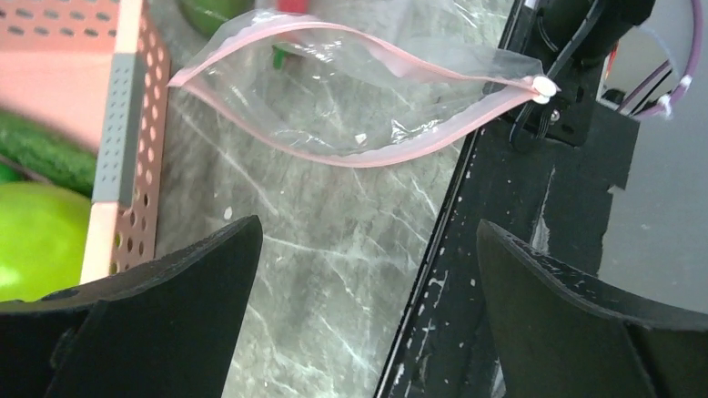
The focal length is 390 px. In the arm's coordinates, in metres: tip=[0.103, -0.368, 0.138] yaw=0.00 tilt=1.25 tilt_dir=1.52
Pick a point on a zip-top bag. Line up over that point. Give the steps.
Zip-top bag: at (355, 97)
Going straight down, the gripper lands at: (349, 272)
Error right in the picture ≈ -0.001 m
Error up in the picture ≈ 0.131 m
Picture right, in the arm's axes = (cos(yaw), sin(yaw)) = (cos(0.00), sin(0.00)) = (1.000, 0.000)
Picture up, in the arm's axes = (-sin(yaw), cos(yaw)) = (0.000, 1.000)
Move = error right × picture right + error up × picture up = -0.001 × (1.000, 0.000) + 0.131 × (0.000, 1.000) = (-0.001, 0.131) m
New position = tip + move = (0.103, -0.368) + (-0.001, 0.131) = (0.102, -0.237) m
Distance to move = √((-0.001)² + 0.131²) = 0.131 m
Lined up before the move (within 0.02 m)? 0.131 ≥ 0.02, so no
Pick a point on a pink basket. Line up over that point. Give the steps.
Pink basket: at (132, 234)
Going straight down, the gripper lands at: (349, 272)
Error right in the picture ≈ -0.120 m
Error up in the picture ≈ 0.010 m
Picture right, in the arm's axes = (cos(yaw), sin(yaw)) = (cos(0.00), sin(0.00)) = (1.000, 0.000)
Picture up, in the arm's axes = (-sin(yaw), cos(yaw)) = (0.000, 1.000)
Move = error right × picture right + error up × picture up = -0.120 × (1.000, 0.000) + 0.010 × (0.000, 1.000) = (-0.120, 0.010) m
New position = tip + move = (0.103, -0.368) + (-0.120, 0.010) = (-0.017, -0.358) m
Distance to move = √((-0.120)² + 0.010²) = 0.120 m
Lined up before the move (within 0.02 m)? 0.120 ≥ 0.02, so no
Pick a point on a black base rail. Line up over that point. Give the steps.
Black base rail: at (514, 187)
Going straight down, the gripper lands at: (349, 272)
Error right in the picture ≈ 0.121 m
Error up in the picture ≈ 0.066 m
Picture right, in the arm's axes = (cos(yaw), sin(yaw)) = (cos(0.00), sin(0.00)) = (1.000, 0.000)
Picture up, in the arm's axes = (-sin(yaw), cos(yaw)) = (0.000, 1.000)
Move = error right × picture right + error up × picture up = 0.121 × (1.000, 0.000) + 0.066 × (0.000, 1.000) = (0.121, 0.066) m
New position = tip + move = (0.103, -0.368) + (0.121, 0.066) = (0.224, -0.302) m
Distance to move = √(0.121² + 0.066²) = 0.138 m
Lined up before the move (within 0.02 m)? 0.138 ≥ 0.02, so no
